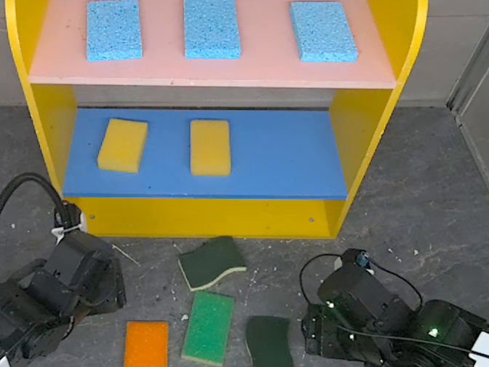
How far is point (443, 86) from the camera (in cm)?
124.2
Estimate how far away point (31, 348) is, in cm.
51.8
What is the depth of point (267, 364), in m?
0.849
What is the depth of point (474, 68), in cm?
116.6
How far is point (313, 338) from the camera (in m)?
0.722
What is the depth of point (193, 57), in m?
0.722
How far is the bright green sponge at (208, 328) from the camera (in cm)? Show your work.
Real size ≈ 11.5 cm
Opposite edges: (200, 362), (216, 293)
Size in the image = √((216 − 200)² + (362 − 293)²) = 71 px
Focal length ≈ 530 px
Distance from the camera = focal length × real size / size in the image = 530 × 11.5 / 71 = 85.8 cm
